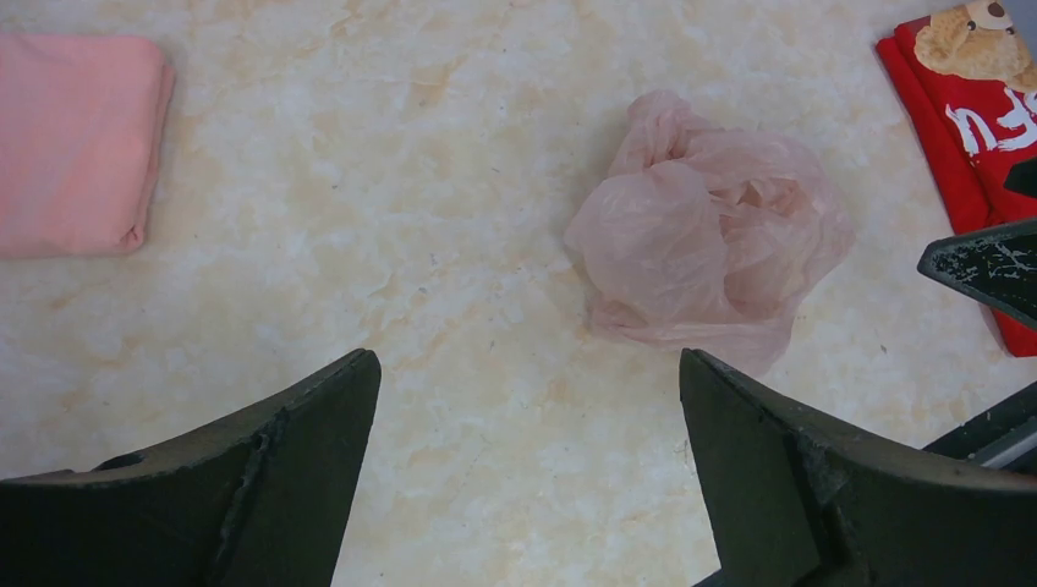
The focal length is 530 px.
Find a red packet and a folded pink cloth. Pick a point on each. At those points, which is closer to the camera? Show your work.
Red packet: at (967, 110), depth ≈ 47.4 cm
Folded pink cloth: at (72, 141), depth ≈ 37.4 cm
Comparison: 37.4 < 47.4
Closer: folded pink cloth
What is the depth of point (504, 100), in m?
0.450
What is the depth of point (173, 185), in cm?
40.5
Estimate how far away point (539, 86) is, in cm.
45.7
